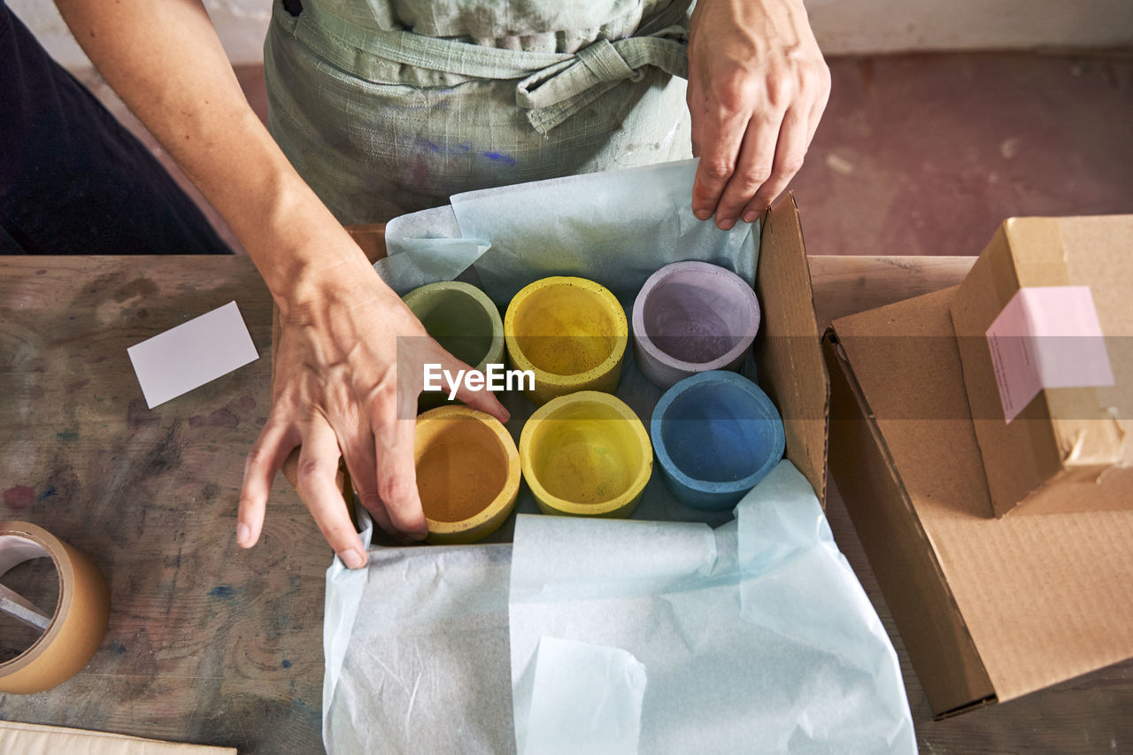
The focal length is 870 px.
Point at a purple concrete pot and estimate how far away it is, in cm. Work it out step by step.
Position in the image: (692, 321)
Opposite edges: (634, 356), (751, 287)
Size in the image = sqrt((751 - 634)^2 + (356 - 287)^2) = 136 px
Physical size ≈ 8.8 cm
Distance from the camera = focal length * physical size / size in the image = 870 * 8.8 / 136 = 56.3 cm
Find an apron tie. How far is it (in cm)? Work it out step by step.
Position in the image: (597, 73)
Opposite edges: (520, 105), (686, 37)
Size in the image = sqrt((686 - 520)^2 + (105 - 37)^2) = 179 px
Physical size ≈ 10.7 cm
Distance from the camera = focal length * physical size / size in the image = 870 * 10.7 / 179 = 52.0 cm
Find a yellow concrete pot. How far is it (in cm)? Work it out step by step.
Position in the image: (465, 473)
Opposite edges: (458, 406), (470, 542)
Size in the image = sqrt((470 - 458)^2 + (542 - 406)^2) = 137 px
Physical size ≈ 8.3 cm
Distance from the camera = focal length * physical size / size in the image = 870 * 8.3 / 137 = 52.7 cm
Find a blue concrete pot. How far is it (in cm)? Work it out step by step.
Position in the image: (715, 438)
Opposite edges: (697, 507), (733, 372)
Size in the image = sqrt((733 - 697)^2 + (507 - 372)^2) = 140 px
Physical size ≈ 8.5 cm
Distance from the camera = focal length * physical size / size in the image = 870 * 8.5 / 140 = 52.8 cm
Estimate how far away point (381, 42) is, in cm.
51.2
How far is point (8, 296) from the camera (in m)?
0.58
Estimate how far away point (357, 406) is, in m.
0.47
